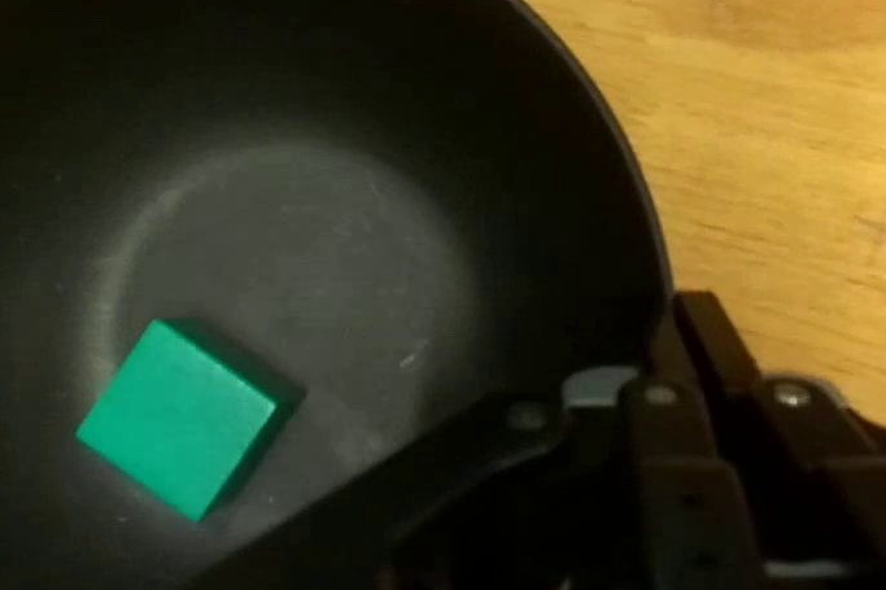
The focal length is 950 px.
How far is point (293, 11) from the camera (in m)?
0.189
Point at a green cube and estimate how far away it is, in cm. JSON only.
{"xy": [179, 419], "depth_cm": 20.6}
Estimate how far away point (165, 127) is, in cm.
21.0
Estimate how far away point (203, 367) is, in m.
0.206
